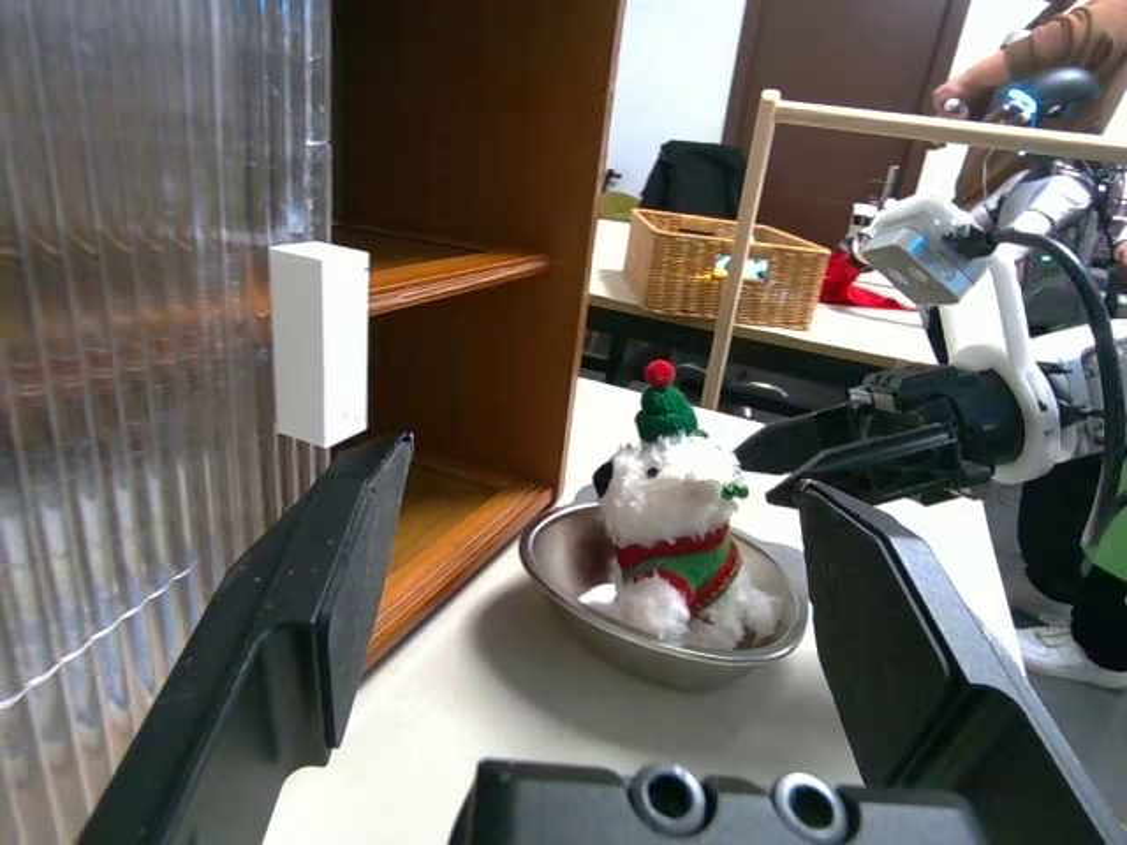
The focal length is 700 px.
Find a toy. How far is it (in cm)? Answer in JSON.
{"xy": [671, 488], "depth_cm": 32.8}
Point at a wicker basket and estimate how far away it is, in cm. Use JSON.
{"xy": [675, 250], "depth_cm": 112.2}
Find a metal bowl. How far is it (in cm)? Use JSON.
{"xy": [566, 546], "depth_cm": 40.5}
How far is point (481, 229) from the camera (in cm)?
41.8
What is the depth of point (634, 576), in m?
0.344
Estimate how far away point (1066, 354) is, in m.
0.294
